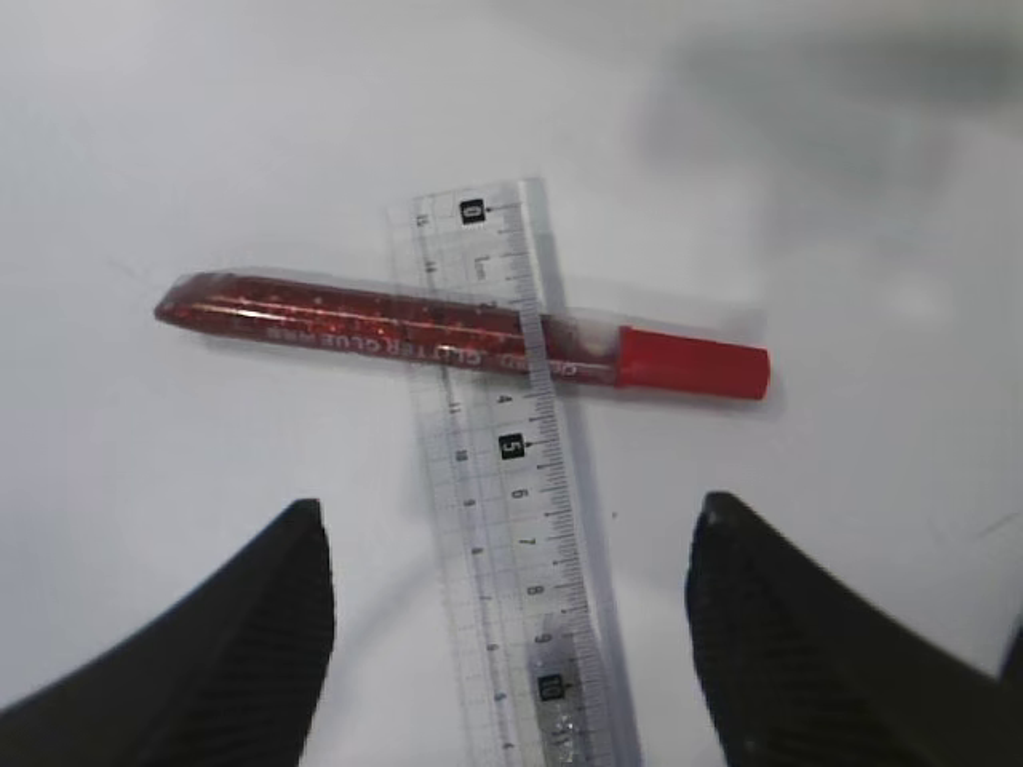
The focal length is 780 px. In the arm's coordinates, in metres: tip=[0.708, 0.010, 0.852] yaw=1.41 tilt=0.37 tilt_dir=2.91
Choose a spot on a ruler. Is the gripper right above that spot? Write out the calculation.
Ruler: pixel (541, 707)
Where the gripper would land: (496, 460)
Offset right in the picture: about 0.010 m
Offset up in the picture: about -0.053 m
Picture right, in the arm's axes = (cos(yaw), sin(yaw)) = (cos(1.41), sin(1.41)) = (0.160, 0.987)
Picture up, in the arm's axes = (-sin(yaw), cos(yaw)) = (-0.987, 0.160)
Move = offset right * picture right + offset up * picture up = 0.010 * (0.160, 0.987) + (-0.053) * (-0.987, 0.160) = (0.054, 0.001) m
Target = tip + move = (0.708, 0.010) + (0.054, 0.001) = (0.762, 0.011) m
Length of the move = sqrt(0.054^2 + 0.001^2) = 0.054 m
Lined up (within 0.02 m)? 0.054 >= 0.02, so no
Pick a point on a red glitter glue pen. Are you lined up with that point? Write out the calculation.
Red glitter glue pen: pixel (229, 304)
Where the gripper would land: (496, 460)
Offset right in the picture: about -0.056 m
Offset up in the picture: about 0.033 m
Picture right, in the arm's axes = (cos(yaw), sin(yaw)) = (cos(1.41), sin(1.41)) = (0.160, 0.987)
Picture up, in the arm's axes = (-sin(yaw), cos(yaw)) = (-0.987, 0.160)
Move = offset right * picture right + offset up * picture up = -0.056 * (0.160, 0.987) + 0.033 * (-0.987, 0.160) = (-0.042, -0.050) m
Target = tip + move = (0.708, 0.010) + (-0.042, -0.050) = (0.666, -0.040) m
Length of the move = sqrt((-0.042)^2 + (-0.050)^2) = 0.065 m
Lined up (within 0.02 m)? 0.065 >= 0.02, so no
